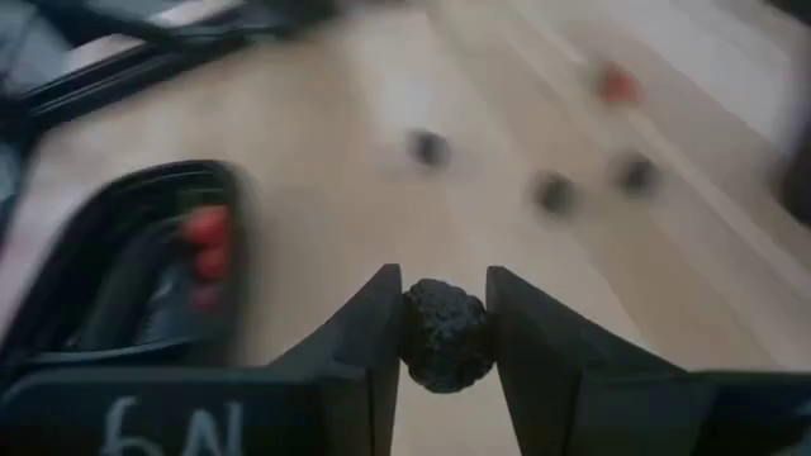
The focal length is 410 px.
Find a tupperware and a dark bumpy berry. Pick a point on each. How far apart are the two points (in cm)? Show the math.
Tupperware: pixel (140, 279), depth ≈ 32.4 cm
Dark bumpy berry: pixel (442, 341), depth ≈ 9.1 cm
Offset in the image plane ≈ 22.0 cm
Depth offset = 32.4 - 9.1 = 23.3 cm
Total distance = √(offset in the image plane² + depth offset²) = √(22.0² + 23.3²) = 32.0 cm
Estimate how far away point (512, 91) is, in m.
0.346
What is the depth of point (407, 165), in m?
0.329
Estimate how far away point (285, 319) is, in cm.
27.9
